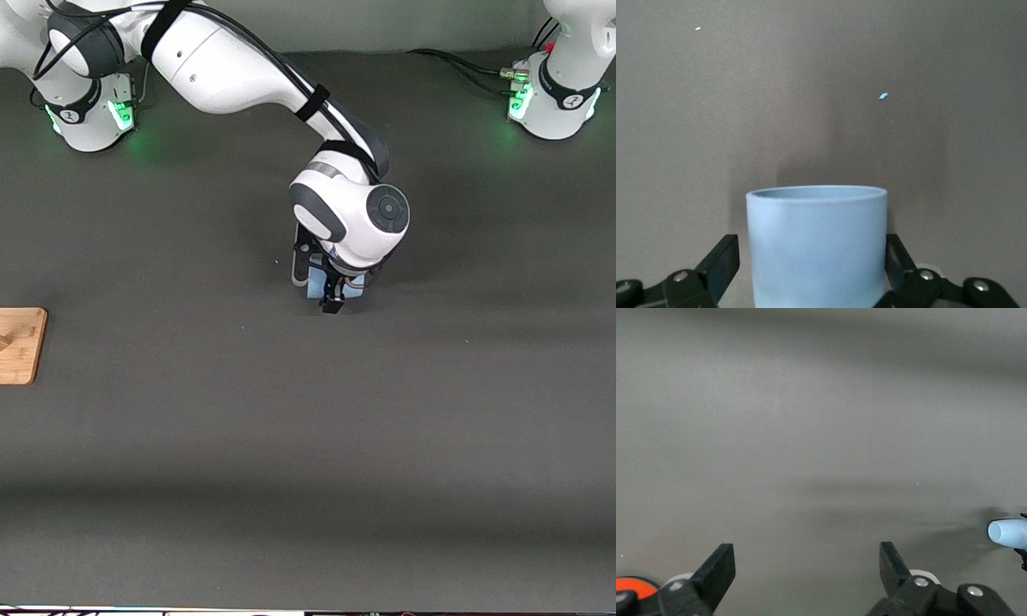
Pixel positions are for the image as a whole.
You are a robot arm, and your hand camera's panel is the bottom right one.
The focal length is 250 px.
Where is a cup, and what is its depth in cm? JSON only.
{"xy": [1007, 532], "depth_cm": 60.8}
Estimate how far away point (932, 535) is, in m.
0.642
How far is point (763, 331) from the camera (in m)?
0.525
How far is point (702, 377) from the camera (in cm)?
52.8
